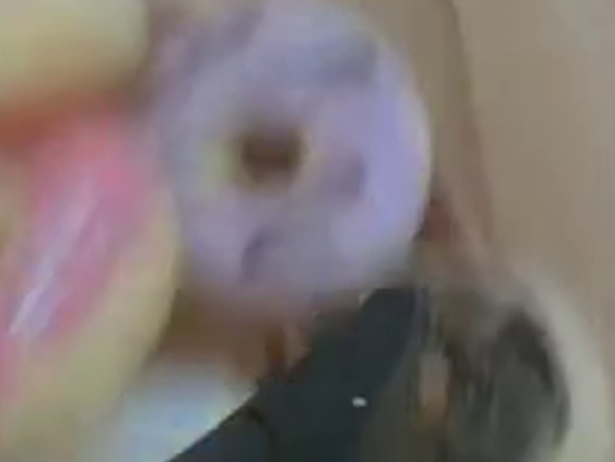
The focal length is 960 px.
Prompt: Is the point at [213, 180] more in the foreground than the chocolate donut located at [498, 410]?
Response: No.

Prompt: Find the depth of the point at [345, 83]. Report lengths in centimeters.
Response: Roughly 23.0 centimeters.

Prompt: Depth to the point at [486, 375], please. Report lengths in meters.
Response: The point at [486, 375] sits about 0.178 meters away.

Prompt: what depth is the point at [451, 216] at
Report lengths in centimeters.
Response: 27.6 centimeters, roughly.

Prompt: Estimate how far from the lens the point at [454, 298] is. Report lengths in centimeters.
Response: The camera is 19.2 centimeters from the point at [454, 298].

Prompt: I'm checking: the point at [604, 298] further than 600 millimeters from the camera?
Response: No.

